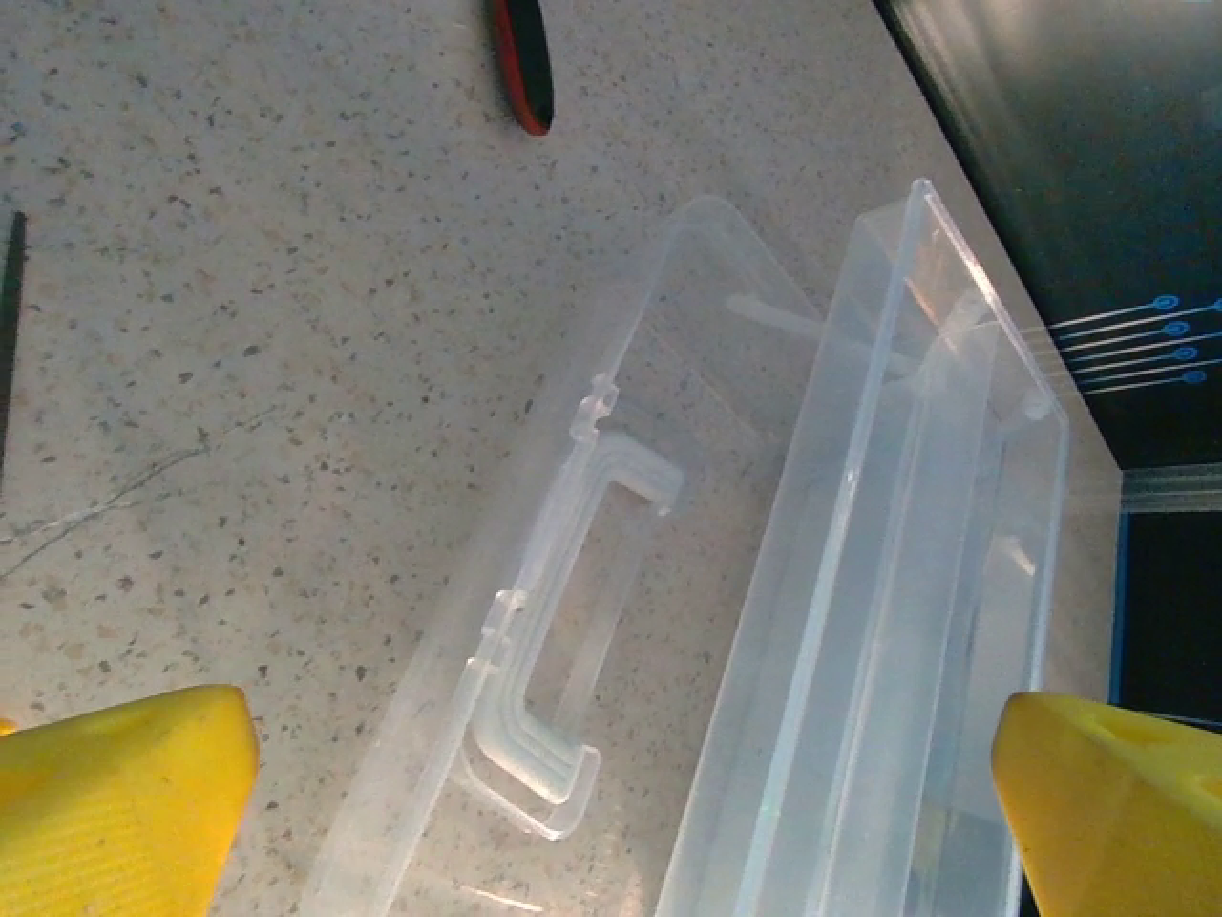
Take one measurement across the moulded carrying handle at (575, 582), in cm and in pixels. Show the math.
True size ≈ 13.9 cm
Edge pixels: (508, 813), (620, 432)
Size in pixels = √((620 − 508)² + (813 − 432)²) = 397 px
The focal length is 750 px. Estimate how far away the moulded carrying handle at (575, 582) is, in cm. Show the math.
Distance = focal length × true size / size in pixels = 750 × 13.9 / 397 = 26.3 cm
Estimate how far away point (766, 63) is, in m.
0.395
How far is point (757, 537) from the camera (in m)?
0.352
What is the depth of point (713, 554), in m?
0.328
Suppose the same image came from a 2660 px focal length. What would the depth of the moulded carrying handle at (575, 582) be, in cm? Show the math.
Distance = focal length × true size / size in pixels = 2660 × 13.9 / 397 = 93.1 cm
